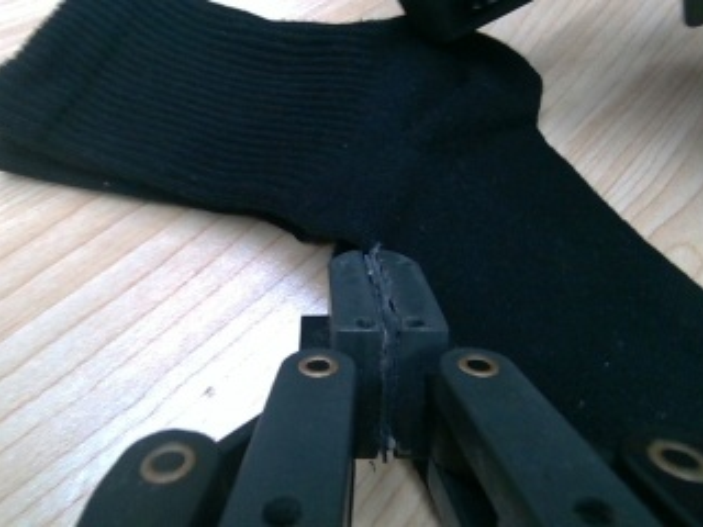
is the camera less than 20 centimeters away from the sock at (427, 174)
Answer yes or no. yes
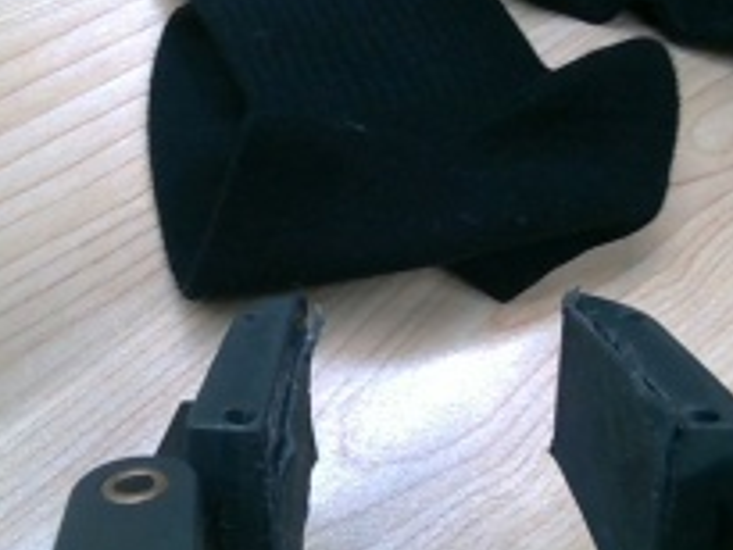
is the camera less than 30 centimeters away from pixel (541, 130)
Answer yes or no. yes
